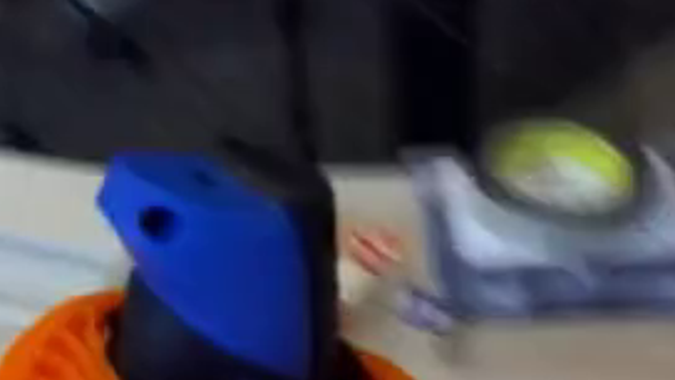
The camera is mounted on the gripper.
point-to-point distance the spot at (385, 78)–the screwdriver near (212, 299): 2.25 meters
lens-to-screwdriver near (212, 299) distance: 0.16 meters
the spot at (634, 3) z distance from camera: 2.59 meters
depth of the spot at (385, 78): 2.39 meters
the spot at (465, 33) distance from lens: 1.71 meters
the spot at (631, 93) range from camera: 2.27 meters
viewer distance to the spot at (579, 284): 0.58 meters
